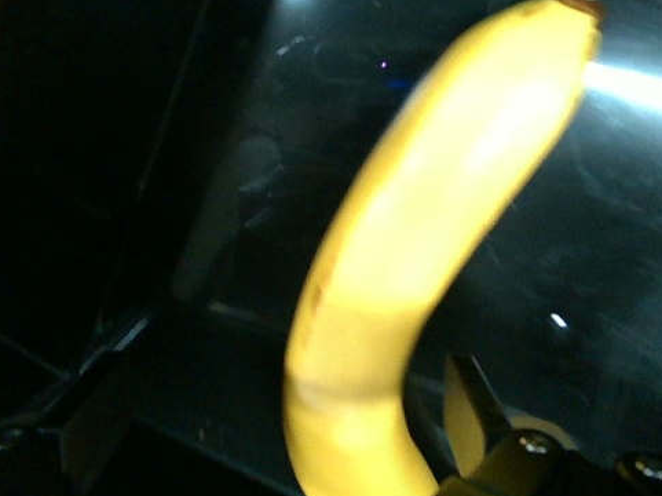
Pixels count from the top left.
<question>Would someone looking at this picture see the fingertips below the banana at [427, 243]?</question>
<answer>Yes.</answer>
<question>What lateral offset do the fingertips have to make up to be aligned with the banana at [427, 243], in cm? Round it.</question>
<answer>Looks like 4 cm to the right.</answer>
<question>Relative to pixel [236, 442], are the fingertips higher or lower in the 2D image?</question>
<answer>In the 2D image, the fingertips appear higher than pixel [236, 442].</answer>
